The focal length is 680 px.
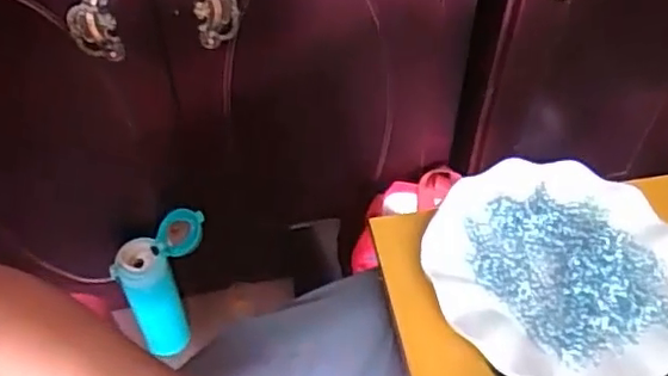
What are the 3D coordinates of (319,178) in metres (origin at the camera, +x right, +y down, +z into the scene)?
(-0.021, -0.015, 0.983)

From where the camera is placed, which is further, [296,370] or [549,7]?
[549,7]

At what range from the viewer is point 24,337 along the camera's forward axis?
0.361 meters

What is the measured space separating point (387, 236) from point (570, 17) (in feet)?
1.208

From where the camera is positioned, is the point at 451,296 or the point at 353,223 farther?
the point at 353,223

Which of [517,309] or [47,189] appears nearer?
[517,309]

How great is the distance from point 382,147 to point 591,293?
19.98 inches

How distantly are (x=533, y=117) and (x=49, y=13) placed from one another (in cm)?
56.0

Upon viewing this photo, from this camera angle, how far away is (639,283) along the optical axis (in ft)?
1.561

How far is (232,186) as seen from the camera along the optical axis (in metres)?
0.981

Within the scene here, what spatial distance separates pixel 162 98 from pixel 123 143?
6.6cm

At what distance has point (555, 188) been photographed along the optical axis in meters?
0.530

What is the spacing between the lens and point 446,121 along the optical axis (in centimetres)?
91.9

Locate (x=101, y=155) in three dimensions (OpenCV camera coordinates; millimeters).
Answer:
(-245, -35, 721)

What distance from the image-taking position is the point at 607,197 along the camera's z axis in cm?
52.0

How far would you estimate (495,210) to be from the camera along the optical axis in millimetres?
516

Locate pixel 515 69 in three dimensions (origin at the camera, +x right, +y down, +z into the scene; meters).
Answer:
(0.212, -0.138, 0.780)

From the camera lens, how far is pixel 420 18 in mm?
774

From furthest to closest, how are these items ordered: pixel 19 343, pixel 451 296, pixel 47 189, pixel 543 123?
pixel 543 123, pixel 47 189, pixel 451 296, pixel 19 343

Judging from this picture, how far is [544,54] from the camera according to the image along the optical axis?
0.762 m

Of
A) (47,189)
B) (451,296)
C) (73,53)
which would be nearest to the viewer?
(451,296)

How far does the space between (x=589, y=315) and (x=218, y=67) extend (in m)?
0.424
